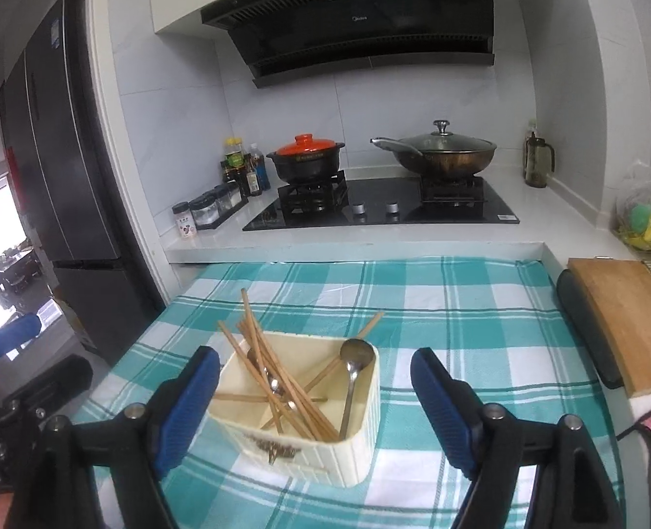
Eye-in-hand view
distance from camera to the point at x=452, y=412?
Around 81 mm.
Determine the additional camera distance of the point at x=270, y=106 over the point at x=266, y=210.
Around 142 mm.
is the point at x=97, y=290 closer than 2000 mm to the camera
Reply YES or NO.
YES.
If I'm looking through this camera, how far away is the point at x=163, y=275?
Around 824 mm.
Which has more distance from the camera: the point at x=265, y=362 or the point at x=142, y=141?
The point at x=142, y=141.
What's the straight distance from the point at x=266, y=210 over to the point at x=142, y=141?
Around 462 mm.
Can you measure the point at x=163, y=275 to the point at x=270, y=106?
Around 778 mm.
